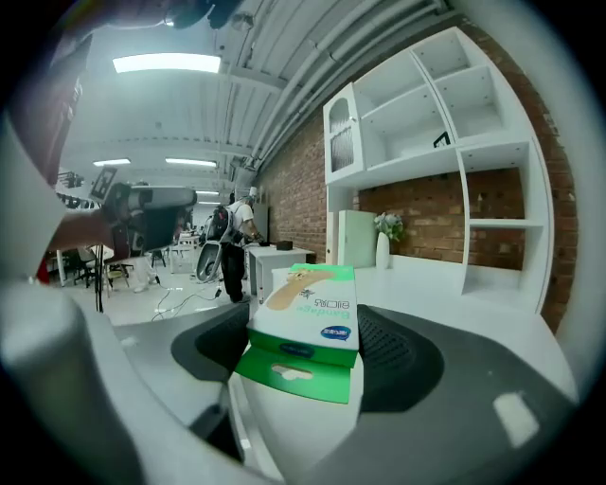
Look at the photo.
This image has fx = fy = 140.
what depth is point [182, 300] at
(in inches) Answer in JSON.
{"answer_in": 61.6}
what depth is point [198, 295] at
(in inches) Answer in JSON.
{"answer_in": 70.9}
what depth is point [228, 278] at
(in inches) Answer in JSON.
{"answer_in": 65.5}
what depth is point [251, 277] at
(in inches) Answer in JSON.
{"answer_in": 78.7}
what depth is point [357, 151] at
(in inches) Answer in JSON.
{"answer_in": 25.5}
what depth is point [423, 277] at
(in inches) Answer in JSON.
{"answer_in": 22.3}
